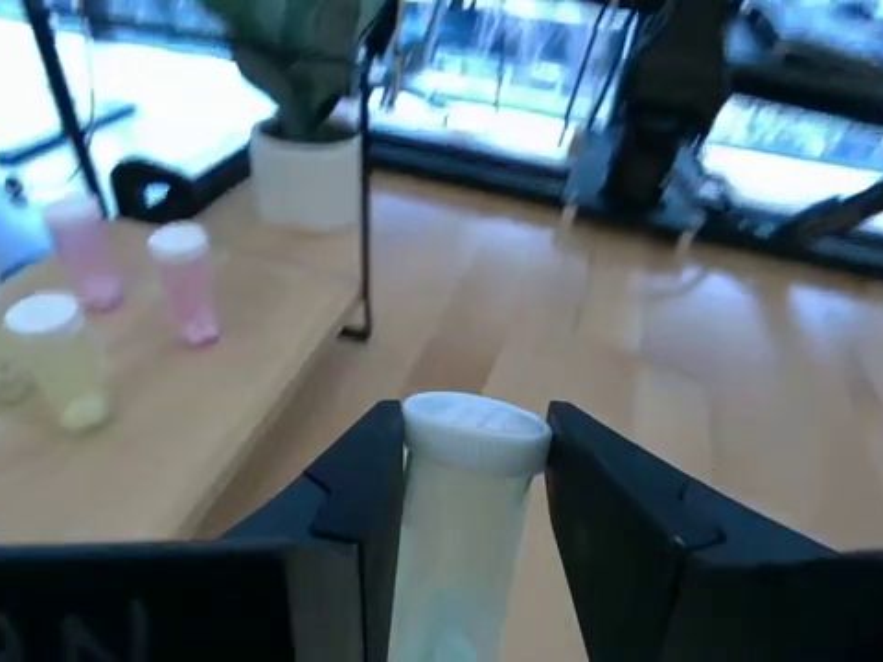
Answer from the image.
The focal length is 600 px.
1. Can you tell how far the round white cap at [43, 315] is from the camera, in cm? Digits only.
23.6
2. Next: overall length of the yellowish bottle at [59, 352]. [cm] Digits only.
6.3
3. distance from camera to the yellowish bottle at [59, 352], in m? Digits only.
0.238
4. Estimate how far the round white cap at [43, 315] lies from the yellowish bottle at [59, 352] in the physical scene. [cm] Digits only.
1.6
